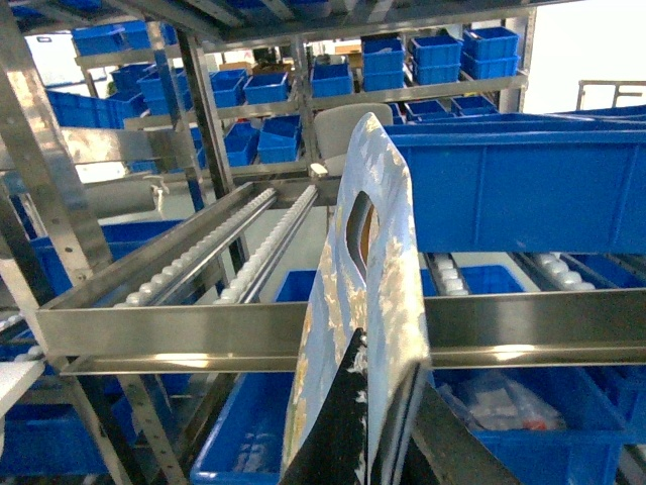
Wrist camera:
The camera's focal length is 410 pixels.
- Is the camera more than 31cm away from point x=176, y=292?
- Yes.
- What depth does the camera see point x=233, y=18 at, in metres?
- 1.026m.
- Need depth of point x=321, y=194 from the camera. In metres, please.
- 1.353m.
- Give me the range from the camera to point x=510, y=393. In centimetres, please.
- 106.4cm.
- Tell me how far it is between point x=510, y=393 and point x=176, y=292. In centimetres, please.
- 87.5cm.
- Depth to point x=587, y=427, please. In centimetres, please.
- 86.2cm.
